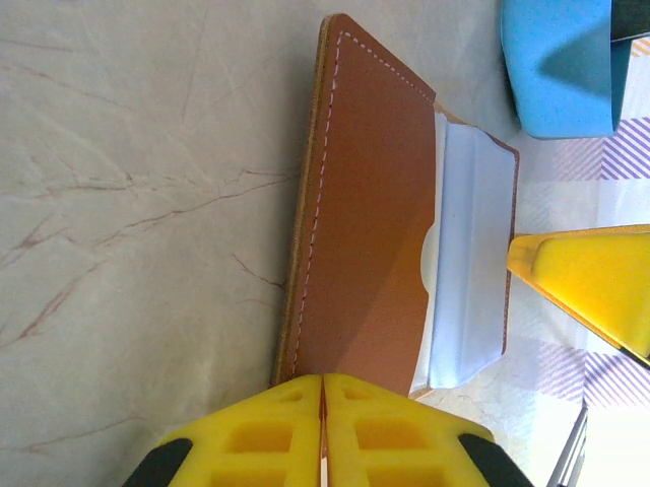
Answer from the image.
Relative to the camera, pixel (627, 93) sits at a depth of 0.586 metres.
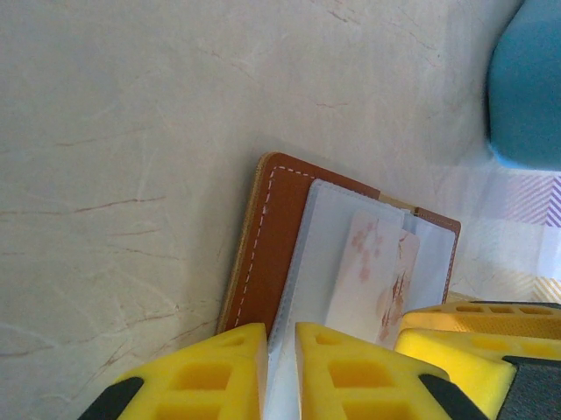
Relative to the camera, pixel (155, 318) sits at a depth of 0.075 metres.
